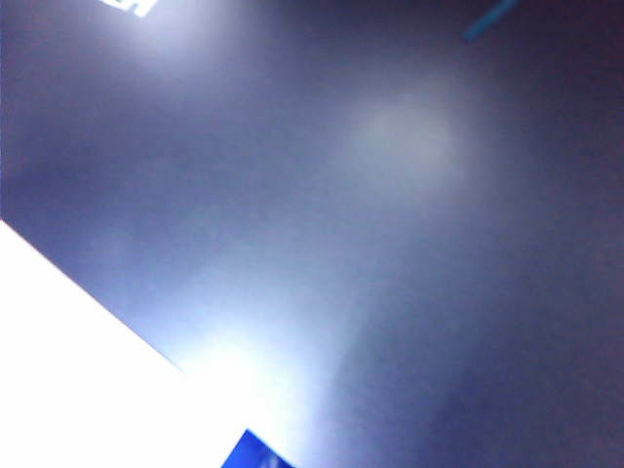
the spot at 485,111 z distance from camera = 109 millimeters
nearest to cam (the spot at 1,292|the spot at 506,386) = the spot at 506,386
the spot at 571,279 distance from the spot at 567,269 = 2 millimeters
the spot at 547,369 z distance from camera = 88 millimeters
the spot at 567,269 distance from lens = 92 millimeters
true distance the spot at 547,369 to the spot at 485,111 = 60 millimeters
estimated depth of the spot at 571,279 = 91 millimeters
